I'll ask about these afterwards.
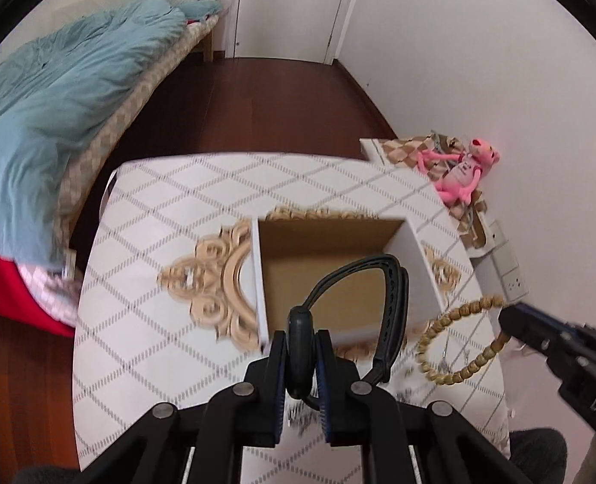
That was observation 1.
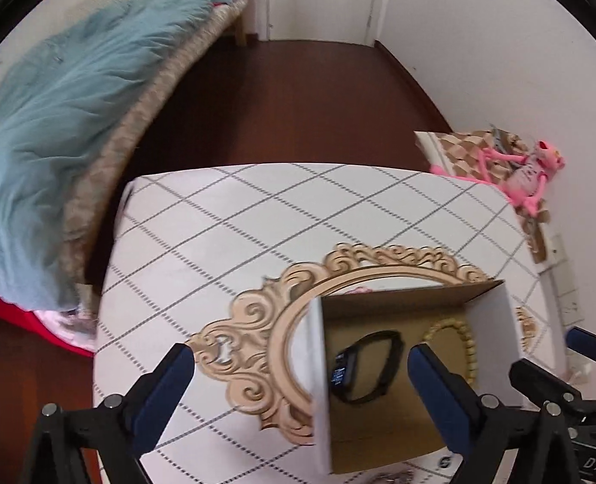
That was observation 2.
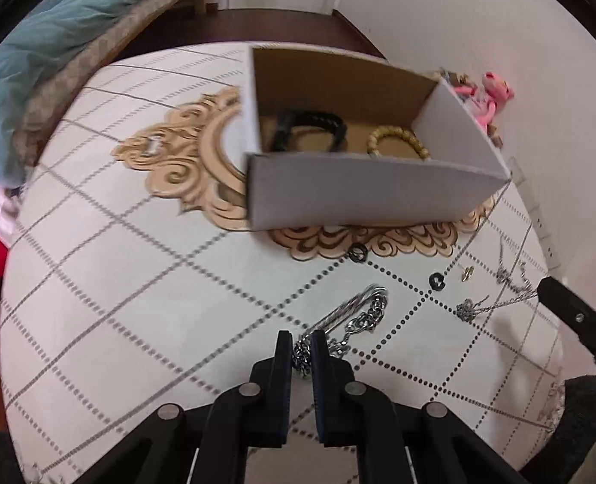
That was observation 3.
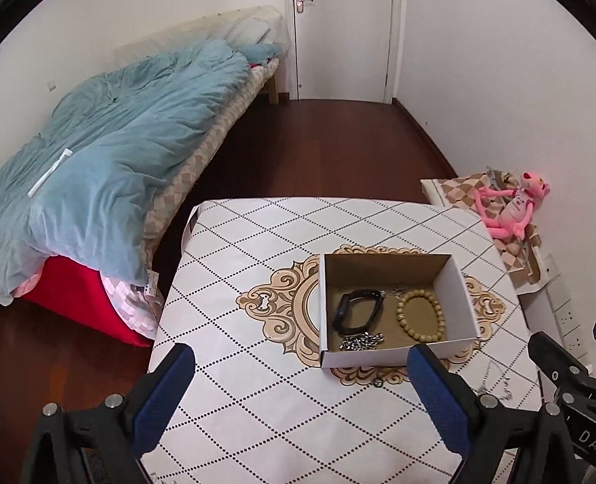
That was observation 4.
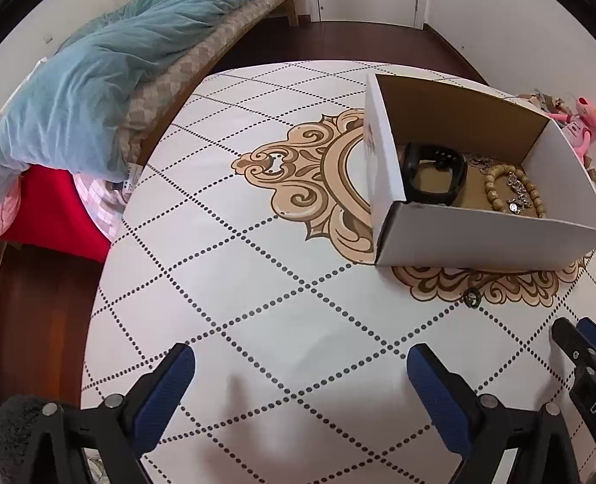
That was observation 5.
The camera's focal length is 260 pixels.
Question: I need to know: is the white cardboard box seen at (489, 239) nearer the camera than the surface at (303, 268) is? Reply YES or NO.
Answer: YES

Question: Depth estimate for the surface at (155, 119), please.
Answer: 15.1 inches

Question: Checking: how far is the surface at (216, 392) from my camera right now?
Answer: 5.4 inches

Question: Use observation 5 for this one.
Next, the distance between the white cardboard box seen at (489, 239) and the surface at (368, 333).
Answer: 3.5 inches

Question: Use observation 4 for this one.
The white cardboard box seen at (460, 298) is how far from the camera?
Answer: 10.8 inches

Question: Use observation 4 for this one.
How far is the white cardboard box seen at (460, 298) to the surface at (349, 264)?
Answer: 5.9 inches

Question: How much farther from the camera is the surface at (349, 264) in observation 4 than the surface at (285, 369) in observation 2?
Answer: 4.5 inches

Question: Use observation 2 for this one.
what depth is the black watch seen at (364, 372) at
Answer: 8.1 inches

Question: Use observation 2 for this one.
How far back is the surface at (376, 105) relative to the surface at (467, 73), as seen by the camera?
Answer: 15.8 inches

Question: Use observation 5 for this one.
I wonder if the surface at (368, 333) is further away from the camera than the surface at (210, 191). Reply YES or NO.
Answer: NO

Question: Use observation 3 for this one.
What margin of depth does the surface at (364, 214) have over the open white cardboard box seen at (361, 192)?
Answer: 1.0 inches

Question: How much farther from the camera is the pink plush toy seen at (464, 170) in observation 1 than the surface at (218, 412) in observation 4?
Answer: 18.7 inches

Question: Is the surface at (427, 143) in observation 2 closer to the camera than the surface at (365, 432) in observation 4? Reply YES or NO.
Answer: NO

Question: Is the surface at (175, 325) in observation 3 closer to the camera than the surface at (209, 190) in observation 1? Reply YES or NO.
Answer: YES

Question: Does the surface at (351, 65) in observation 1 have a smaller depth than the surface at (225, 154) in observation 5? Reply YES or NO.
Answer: NO

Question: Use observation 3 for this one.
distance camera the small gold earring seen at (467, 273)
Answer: 7.2 inches

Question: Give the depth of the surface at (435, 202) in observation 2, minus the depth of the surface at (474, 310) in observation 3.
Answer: 5.4 inches

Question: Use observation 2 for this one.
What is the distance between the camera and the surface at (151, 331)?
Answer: 8.5 inches

